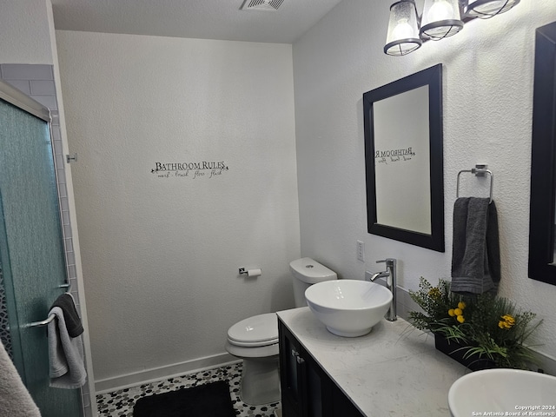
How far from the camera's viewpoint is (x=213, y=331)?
9.18 feet

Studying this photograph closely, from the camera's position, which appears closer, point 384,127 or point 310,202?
point 384,127

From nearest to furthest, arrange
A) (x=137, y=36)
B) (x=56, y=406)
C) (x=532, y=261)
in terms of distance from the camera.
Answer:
(x=532, y=261)
(x=56, y=406)
(x=137, y=36)

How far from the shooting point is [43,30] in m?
1.83

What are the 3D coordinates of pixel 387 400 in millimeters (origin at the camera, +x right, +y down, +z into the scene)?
(343, 600, 1155)

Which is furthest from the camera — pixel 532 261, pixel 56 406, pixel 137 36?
pixel 137 36

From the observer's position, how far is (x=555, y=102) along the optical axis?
3.46ft

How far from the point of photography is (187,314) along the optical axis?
2721mm

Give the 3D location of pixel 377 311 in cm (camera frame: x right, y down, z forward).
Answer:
(40, 41, 149)

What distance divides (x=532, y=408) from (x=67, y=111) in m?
2.68

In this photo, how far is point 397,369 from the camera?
4.36ft

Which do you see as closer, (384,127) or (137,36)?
(384,127)

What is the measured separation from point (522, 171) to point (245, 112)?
1.93m

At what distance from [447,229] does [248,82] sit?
1.80 m

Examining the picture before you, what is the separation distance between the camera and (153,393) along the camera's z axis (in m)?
2.52

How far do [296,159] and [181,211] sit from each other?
0.95 m

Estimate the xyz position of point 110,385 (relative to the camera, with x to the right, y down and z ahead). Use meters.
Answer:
(-1.16, 1.23, 2.57)

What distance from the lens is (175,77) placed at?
8.31 ft

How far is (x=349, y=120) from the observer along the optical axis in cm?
211

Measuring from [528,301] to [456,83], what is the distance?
809 millimetres

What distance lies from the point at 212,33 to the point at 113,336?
2.17 metres

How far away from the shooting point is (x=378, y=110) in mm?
1852

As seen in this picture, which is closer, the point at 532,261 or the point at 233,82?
the point at 532,261
